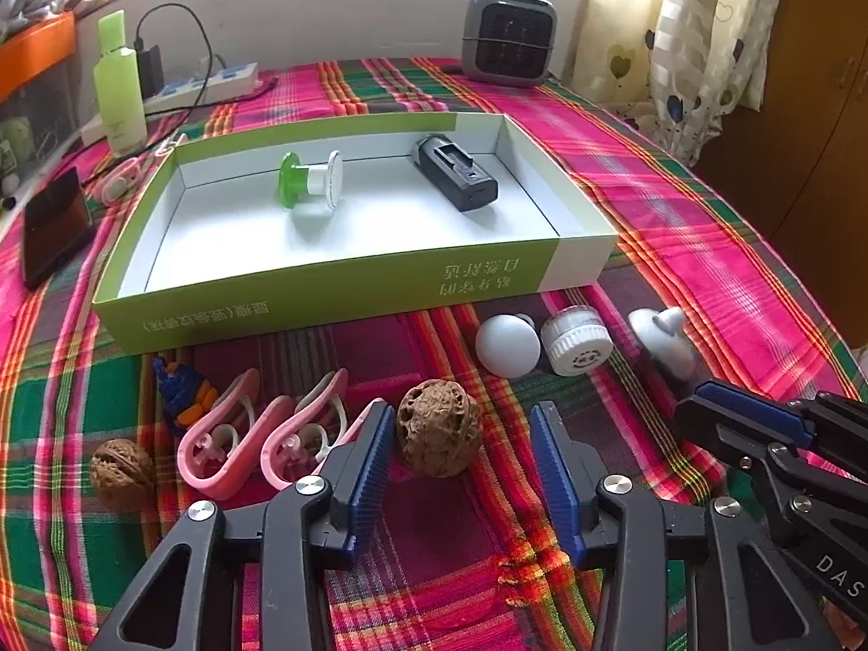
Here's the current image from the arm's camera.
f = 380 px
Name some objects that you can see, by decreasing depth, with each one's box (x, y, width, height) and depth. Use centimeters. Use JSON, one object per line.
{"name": "black plastic device", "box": [412, 134, 87, 78], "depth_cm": 20.7}
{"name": "green and white box", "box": [94, 113, 522, 241], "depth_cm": 17.0}
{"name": "white suction hook", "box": [628, 306, 69, 75], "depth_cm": 14.7}
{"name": "white ball", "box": [475, 314, 66, 65], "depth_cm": 13.9}
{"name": "brown walnut", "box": [397, 379, 85, 98], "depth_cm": 10.9}
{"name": "blue and orange toy", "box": [152, 356, 67, 80], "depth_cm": 10.5}
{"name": "pink clip", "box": [260, 369, 88, 121], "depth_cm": 10.5}
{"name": "pink clip", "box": [177, 369, 118, 131], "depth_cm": 10.0}

